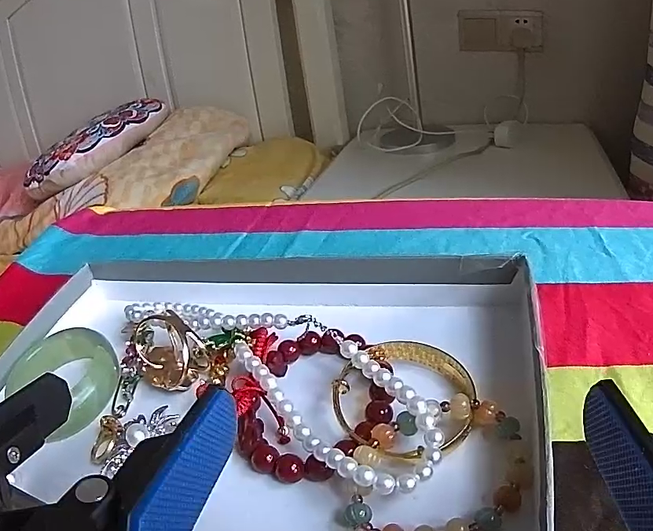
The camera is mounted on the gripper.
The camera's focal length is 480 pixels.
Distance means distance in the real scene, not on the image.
what is distance between pixel (376, 300) and pixel (163, 123)
Approximately 942mm.

what is distance between pixel (122, 291) and pixel (350, 440)
Approximately 209mm.

what is distance between pixel (596, 301) and pixel (535, 22)
Approximately 827mm.

Let me know the depth of pixel (596, 301).
233mm from the camera.

checking depth order, pixel (423, 293) or pixel (163, 123) nearer the camera?
pixel (423, 293)

